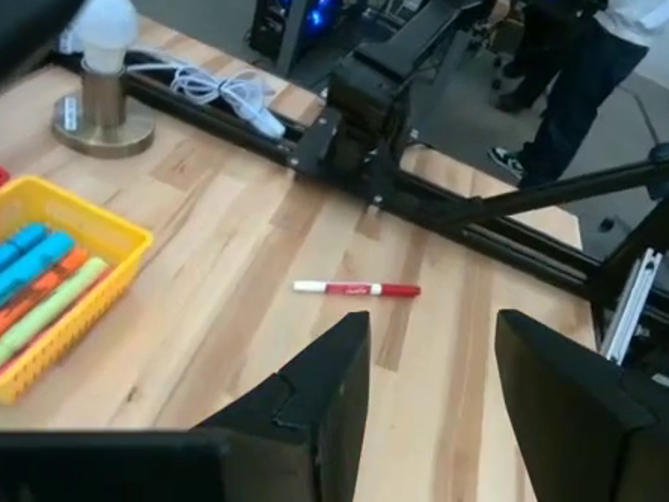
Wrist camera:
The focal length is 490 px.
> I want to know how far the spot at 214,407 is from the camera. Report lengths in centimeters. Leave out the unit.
38.5
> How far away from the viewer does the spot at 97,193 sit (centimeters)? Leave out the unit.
49.8
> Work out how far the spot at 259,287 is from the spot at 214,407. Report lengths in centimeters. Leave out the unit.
12.6
